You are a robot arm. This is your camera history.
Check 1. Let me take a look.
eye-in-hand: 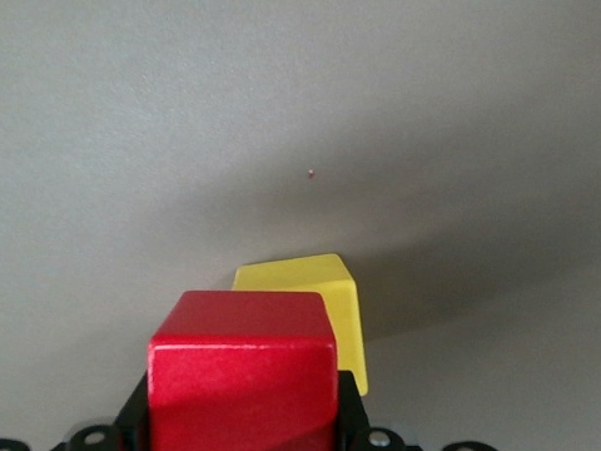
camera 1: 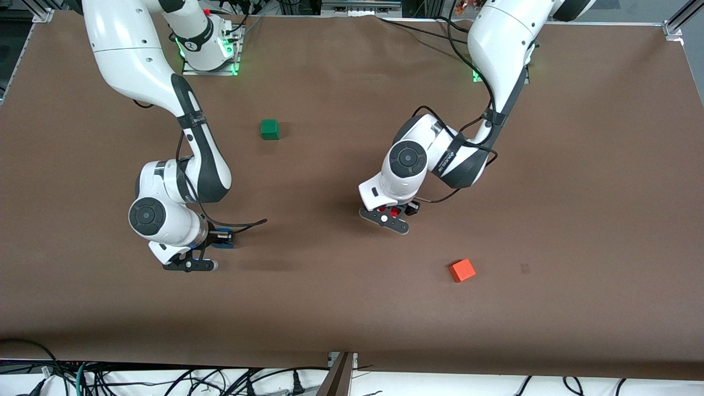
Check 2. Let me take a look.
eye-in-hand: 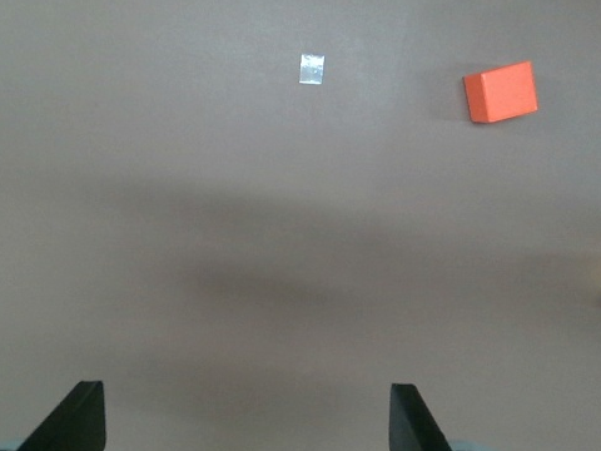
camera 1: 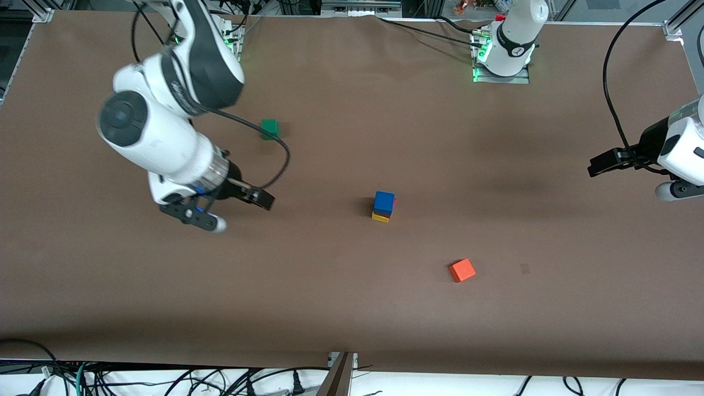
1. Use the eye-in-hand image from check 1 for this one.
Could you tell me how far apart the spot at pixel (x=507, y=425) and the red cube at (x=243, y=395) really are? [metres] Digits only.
0.187
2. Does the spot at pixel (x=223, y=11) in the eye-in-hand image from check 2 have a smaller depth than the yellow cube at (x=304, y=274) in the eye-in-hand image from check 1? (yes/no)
No.
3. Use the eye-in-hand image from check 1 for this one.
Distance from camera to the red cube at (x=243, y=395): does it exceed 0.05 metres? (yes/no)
Yes.
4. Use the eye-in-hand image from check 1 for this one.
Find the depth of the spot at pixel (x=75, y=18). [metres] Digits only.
0.211
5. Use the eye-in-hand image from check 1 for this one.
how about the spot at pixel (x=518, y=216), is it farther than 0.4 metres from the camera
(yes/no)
No.
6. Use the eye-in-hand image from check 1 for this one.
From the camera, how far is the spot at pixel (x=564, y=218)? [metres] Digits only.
0.242
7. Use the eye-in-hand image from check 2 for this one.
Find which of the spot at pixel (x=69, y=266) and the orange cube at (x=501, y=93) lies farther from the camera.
spot at pixel (x=69, y=266)
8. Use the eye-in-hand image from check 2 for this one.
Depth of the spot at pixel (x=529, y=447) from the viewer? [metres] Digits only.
0.620
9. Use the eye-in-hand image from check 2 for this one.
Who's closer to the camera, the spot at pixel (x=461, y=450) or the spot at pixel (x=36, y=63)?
spot at pixel (x=36, y=63)
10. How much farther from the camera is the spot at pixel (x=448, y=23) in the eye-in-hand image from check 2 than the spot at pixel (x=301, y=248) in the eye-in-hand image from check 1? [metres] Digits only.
0.272
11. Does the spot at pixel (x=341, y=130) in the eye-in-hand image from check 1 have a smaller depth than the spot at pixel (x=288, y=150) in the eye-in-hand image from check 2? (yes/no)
Yes.
